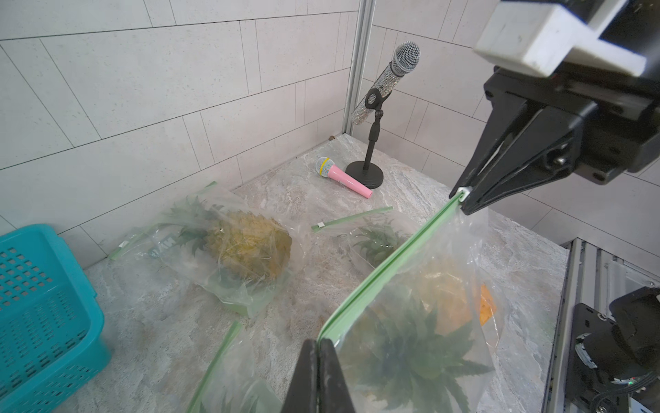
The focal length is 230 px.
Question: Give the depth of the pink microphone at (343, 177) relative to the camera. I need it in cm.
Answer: Close to 62.3 centimetres.

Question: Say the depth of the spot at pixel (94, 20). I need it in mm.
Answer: 315 millimetres, roughly.

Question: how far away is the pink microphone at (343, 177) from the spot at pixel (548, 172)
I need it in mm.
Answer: They're about 463 millimetres apart.

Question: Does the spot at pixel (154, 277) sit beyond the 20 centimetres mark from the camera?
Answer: yes

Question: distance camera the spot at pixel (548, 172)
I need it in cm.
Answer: Approximately 18.1 centimetres.

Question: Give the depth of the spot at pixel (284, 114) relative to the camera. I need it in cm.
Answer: I'd say 63.8 centimetres.

